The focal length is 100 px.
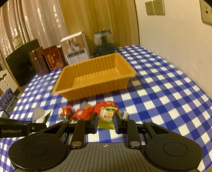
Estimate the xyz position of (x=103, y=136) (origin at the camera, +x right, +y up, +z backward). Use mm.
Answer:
(-7, -106, -218)

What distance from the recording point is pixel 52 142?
0.173 ft

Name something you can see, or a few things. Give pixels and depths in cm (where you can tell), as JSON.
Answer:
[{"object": "wall", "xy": [178, 39], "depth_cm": 29.6}, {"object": "small yellow candy packet", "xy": [106, 116], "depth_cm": 13.7}, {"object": "empty orange tray", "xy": [92, 91], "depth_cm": 31.5}, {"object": "blue carton", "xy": [7, 100]}]

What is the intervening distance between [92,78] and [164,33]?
16.87 inches

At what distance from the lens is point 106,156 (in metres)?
0.046

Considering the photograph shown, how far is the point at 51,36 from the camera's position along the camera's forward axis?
46.58 inches

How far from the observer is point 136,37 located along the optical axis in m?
0.650

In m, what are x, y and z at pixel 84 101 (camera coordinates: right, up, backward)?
(-0.070, -0.032, -0.311)

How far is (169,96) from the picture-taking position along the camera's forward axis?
0.265 metres

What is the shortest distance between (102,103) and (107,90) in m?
0.093

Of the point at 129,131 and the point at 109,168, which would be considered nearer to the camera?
the point at 109,168

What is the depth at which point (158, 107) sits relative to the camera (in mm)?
247

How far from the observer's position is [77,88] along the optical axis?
0.278m

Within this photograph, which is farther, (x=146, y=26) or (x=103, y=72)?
(x=146, y=26)

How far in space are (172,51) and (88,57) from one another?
0.464 m

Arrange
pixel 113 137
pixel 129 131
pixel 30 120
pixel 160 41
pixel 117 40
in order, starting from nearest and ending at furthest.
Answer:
pixel 129 131, pixel 113 137, pixel 30 120, pixel 160 41, pixel 117 40

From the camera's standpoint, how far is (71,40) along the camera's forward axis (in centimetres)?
47.3

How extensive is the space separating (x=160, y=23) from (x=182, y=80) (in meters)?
0.317
